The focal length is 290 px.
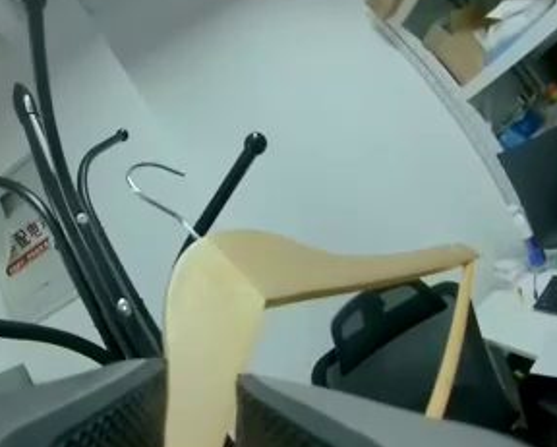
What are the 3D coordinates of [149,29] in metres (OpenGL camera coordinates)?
(-0.565, 0.935, -1.134)

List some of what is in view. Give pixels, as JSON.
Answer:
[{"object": "wooden clothes hanger", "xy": [223, 364]}, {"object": "silver wire hook", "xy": [138, 190]}]

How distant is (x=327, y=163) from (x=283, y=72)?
440 millimetres

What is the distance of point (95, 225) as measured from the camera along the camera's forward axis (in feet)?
0.792

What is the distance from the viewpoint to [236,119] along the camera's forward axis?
1.083 metres

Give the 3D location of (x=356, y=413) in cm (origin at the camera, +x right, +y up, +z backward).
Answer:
(2.4, -5.3, -7.7)

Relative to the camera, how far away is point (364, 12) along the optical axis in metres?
1.295

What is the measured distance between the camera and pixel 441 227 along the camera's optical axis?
1.205m

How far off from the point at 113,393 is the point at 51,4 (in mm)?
1696

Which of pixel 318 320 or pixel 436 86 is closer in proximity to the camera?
pixel 318 320

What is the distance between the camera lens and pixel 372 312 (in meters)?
0.860

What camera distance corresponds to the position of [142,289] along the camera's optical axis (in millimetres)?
840

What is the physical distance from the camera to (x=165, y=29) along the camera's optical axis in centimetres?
114.2

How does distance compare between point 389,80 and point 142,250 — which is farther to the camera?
point 389,80

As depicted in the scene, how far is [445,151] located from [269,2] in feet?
3.479

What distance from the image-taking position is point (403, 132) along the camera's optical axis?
122.1cm

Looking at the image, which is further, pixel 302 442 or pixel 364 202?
pixel 364 202

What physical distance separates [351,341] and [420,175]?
0.750 meters
